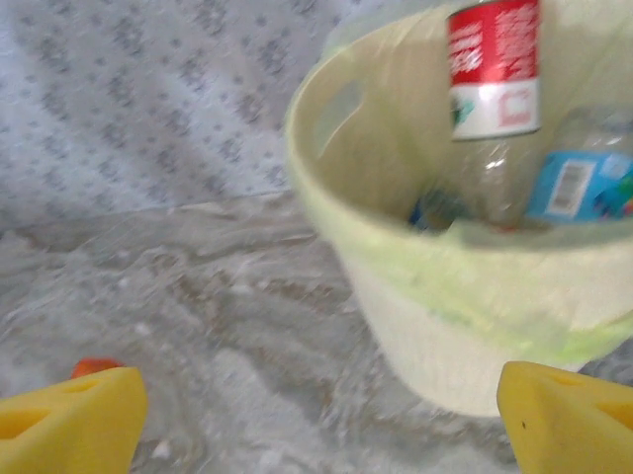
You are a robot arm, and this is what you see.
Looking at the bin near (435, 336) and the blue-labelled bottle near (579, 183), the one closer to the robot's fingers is the bin.
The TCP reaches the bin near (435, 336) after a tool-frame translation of 7.4 cm right, 8.9 cm down and 12.5 cm forward.
